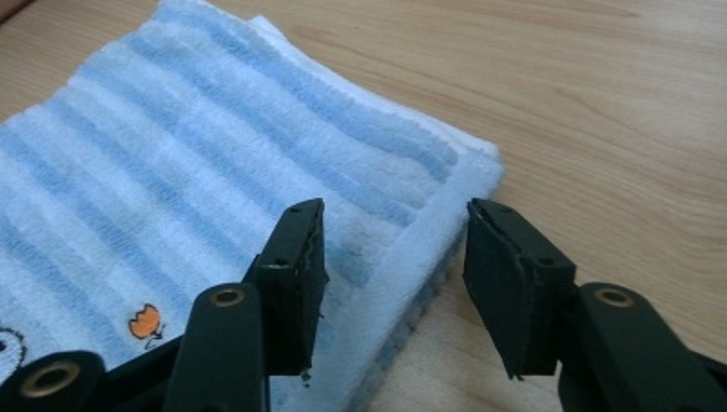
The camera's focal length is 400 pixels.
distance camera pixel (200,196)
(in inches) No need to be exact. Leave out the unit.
5
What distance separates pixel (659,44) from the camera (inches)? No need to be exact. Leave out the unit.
6
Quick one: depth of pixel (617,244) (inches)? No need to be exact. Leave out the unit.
5
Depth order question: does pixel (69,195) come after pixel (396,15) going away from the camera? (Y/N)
N.
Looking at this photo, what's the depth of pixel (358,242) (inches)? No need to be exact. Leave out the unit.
4
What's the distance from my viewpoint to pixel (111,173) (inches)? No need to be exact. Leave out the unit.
5
